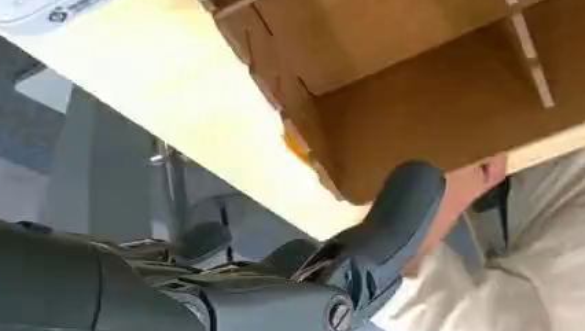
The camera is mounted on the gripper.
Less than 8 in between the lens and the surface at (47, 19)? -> no
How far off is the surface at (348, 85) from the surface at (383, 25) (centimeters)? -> 4 cm
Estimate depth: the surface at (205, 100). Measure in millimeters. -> 406 mm
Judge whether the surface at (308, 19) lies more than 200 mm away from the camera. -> yes
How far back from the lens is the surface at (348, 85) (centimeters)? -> 28 cm
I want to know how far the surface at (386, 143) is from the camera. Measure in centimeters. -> 26 cm
